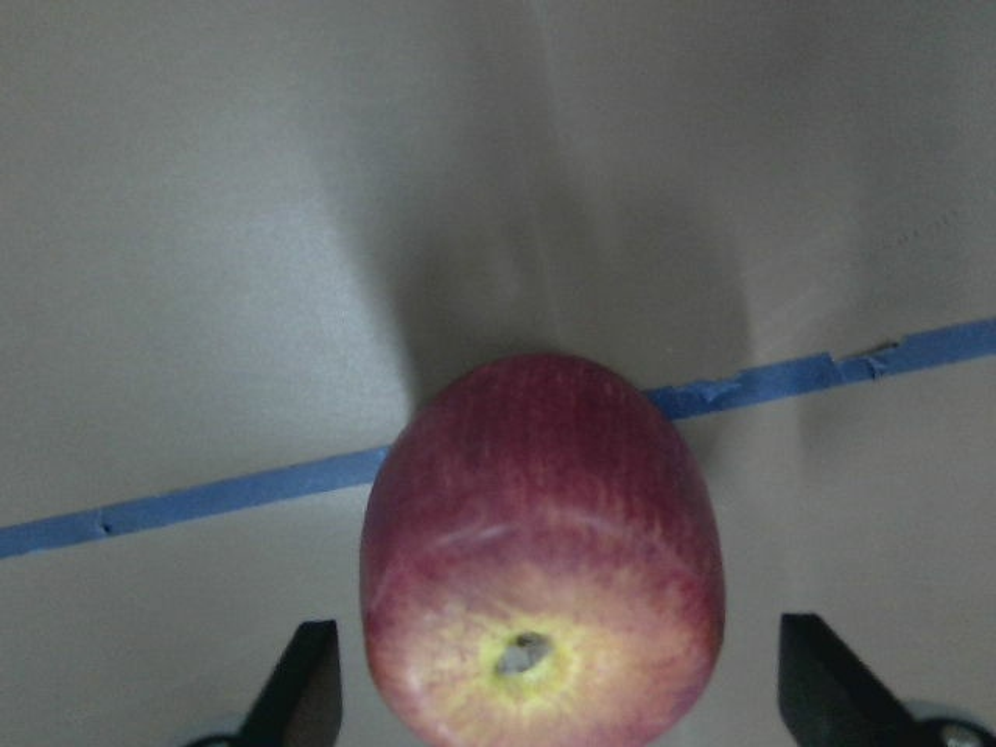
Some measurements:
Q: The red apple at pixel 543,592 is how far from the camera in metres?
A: 0.119 metres or so.
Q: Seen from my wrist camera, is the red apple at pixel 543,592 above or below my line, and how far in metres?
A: You need 0.026 metres up.
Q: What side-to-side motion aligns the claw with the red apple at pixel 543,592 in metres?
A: Estimate: 0.005 metres to the left.
